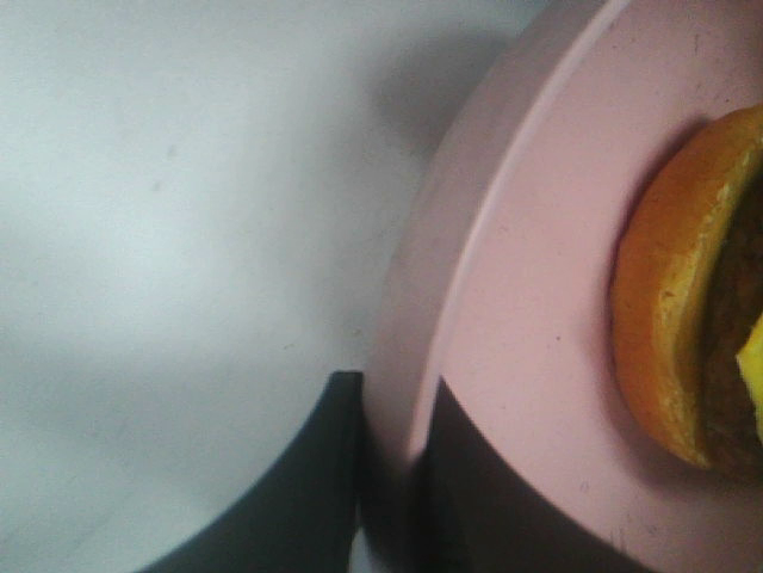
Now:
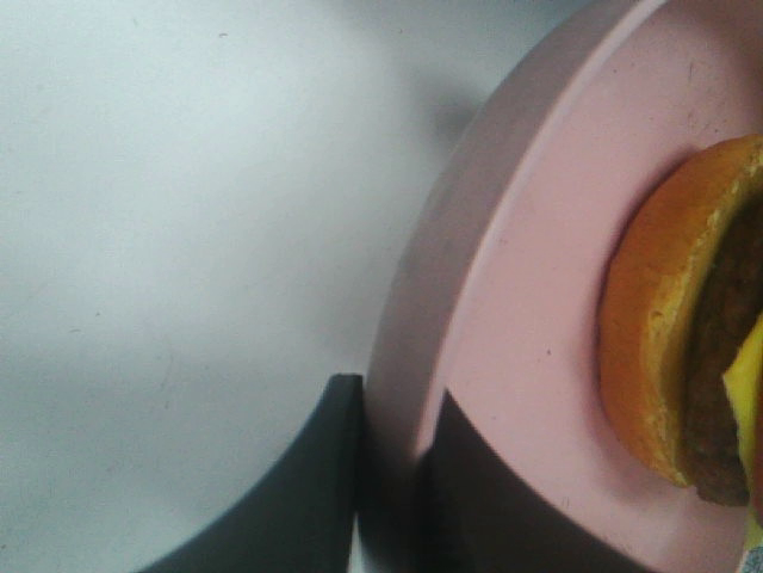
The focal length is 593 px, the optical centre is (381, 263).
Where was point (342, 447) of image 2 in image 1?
on the gripper
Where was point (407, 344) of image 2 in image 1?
moved
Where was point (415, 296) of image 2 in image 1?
moved
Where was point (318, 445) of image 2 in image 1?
on the gripper
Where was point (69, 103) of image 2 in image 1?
out of view
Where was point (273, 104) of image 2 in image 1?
out of view
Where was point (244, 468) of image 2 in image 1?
out of view
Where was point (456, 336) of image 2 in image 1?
moved
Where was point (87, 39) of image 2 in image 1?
out of view
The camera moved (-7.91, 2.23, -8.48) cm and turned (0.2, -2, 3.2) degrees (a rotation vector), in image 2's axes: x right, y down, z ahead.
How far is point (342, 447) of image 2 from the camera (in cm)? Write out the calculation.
Match in image 1: it moves with the camera, so can't triangulate
Depth: about 8.8 cm
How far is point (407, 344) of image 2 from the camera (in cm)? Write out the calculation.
Match in image 1: it moved, so can't triangulate
Depth: about 9.1 cm
